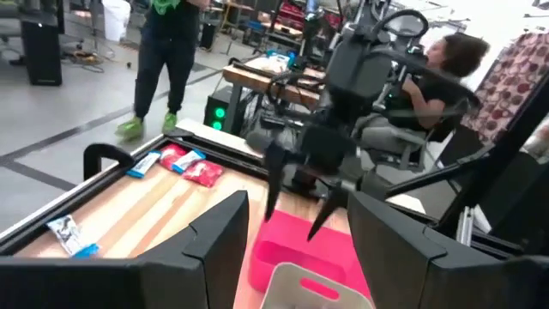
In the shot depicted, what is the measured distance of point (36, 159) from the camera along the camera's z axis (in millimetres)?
1773

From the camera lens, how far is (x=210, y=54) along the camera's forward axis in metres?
5.44

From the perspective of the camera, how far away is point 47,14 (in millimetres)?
2772

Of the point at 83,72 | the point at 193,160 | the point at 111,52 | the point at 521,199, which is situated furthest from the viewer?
the point at 111,52

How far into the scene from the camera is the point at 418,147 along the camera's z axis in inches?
78.98

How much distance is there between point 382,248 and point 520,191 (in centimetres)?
261.5

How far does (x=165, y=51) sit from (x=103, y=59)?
91.90 inches

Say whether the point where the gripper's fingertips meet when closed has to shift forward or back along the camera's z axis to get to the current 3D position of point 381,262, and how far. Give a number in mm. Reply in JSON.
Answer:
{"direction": "back", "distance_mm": 30}

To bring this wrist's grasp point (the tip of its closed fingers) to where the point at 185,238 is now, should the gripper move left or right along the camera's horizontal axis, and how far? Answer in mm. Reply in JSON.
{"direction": "left", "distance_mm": 32}

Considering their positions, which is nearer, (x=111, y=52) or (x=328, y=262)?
(x=328, y=262)

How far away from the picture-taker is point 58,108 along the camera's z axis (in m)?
2.38

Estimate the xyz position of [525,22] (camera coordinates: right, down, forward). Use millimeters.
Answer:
(3158, -1697, 3492)

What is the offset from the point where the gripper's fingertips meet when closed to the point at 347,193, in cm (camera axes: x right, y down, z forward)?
(7.3, 2.3, 21.1)

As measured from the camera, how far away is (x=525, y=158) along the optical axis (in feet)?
7.61

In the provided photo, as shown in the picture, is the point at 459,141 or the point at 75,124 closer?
the point at 75,124

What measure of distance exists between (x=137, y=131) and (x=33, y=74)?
1.32 m

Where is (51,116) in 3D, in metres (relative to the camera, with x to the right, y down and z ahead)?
(-1.844, -0.332, 2.259)

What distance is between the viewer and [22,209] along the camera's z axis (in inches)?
56.42

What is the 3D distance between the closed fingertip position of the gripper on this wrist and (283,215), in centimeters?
39.7

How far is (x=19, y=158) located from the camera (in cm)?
174.0

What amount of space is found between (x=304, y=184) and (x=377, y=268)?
61.3cm

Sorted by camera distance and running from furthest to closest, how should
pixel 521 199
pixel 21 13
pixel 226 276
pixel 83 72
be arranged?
pixel 83 72 > pixel 21 13 > pixel 521 199 > pixel 226 276

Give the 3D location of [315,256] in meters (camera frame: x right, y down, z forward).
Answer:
(0.072, 0.183, 0.512)

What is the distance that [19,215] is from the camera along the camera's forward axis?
1392 millimetres

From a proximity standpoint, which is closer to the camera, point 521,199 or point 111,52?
point 521,199

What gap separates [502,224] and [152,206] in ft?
8.19

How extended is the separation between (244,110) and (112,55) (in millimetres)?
2866
